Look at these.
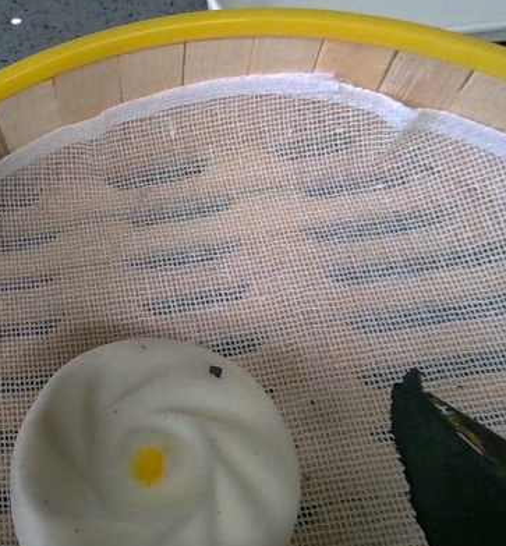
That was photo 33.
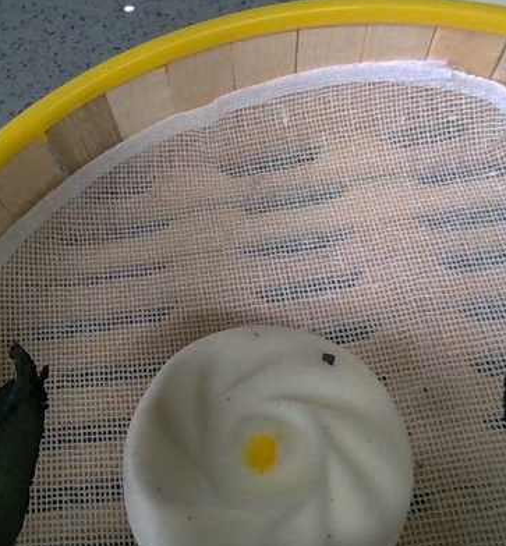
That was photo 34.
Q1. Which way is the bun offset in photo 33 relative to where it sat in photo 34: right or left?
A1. Left

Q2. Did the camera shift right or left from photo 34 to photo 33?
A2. Right

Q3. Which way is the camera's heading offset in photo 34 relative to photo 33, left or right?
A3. Left

